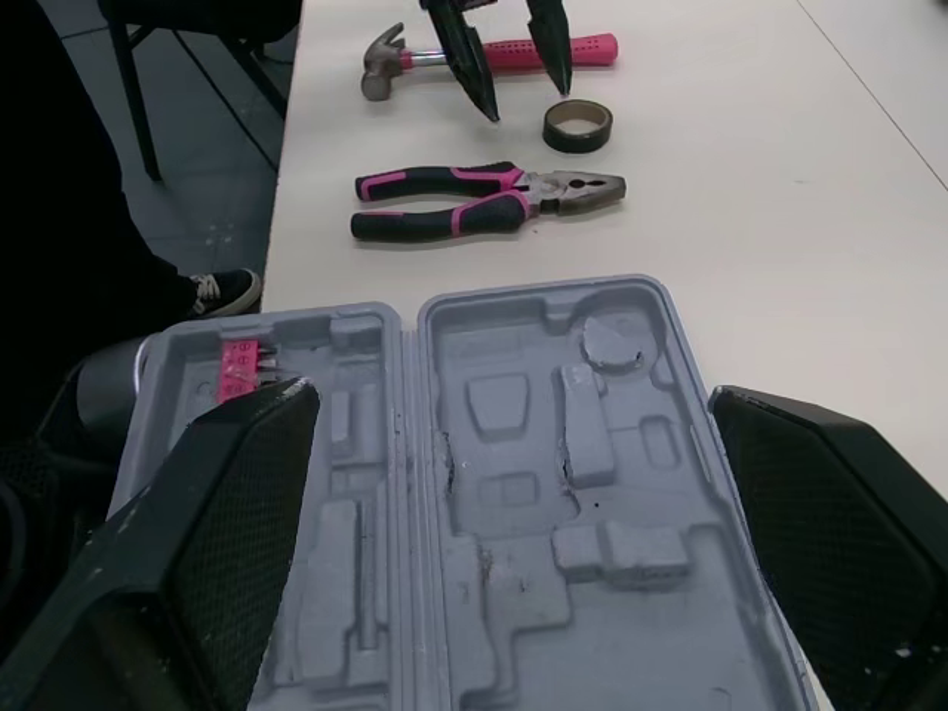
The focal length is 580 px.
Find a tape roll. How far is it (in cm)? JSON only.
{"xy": [573, 110], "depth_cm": 37.5}
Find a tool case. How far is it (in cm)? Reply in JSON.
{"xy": [522, 539], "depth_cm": 22.7}
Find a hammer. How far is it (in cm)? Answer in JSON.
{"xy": [387, 59], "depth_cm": 40.3}
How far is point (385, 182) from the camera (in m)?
0.343
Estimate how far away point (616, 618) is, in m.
0.211
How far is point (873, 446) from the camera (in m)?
0.069
